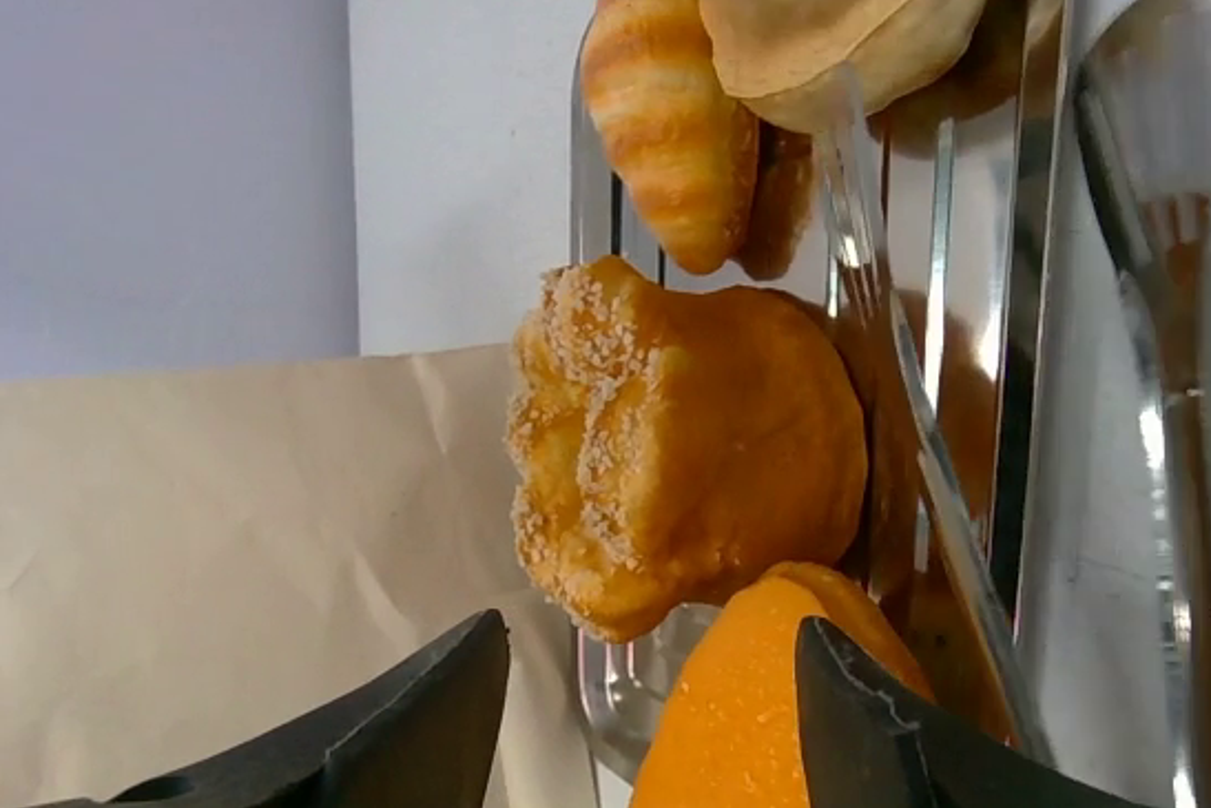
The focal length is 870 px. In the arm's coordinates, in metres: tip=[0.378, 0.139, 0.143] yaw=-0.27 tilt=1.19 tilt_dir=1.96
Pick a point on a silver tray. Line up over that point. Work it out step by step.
Silver tray: pixel (964, 160)
Going straight down, the gripper lands at: (1077, 585)
Offset right in the picture ≈ -0.031 m
Offset up in the picture ≈ 0.111 m
Picture right, in the arm's axes = (cos(yaw), sin(yaw)) = (cos(-0.27), sin(-0.27)) = (0.964, -0.267)
Picture up, in the arm's axes = (-sin(yaw), cos(yaw)) = (0.267, 0.964)
Move = offset right × picture right + offset up × picture up = -0.031 × (0.964, -0.267) + 0.111 × (0.267, 0.964) = (0.000, 0.115) m
New position = tip + move = (0.378, 0.139) + (0.000, 0.115) = (0.378, 0.254) m
Distance to move = √(0.000² + 0.115²) = 0.115 m
Lined up to begin with (within 0.02 m)? 0.115 ≥ 0.02, so no
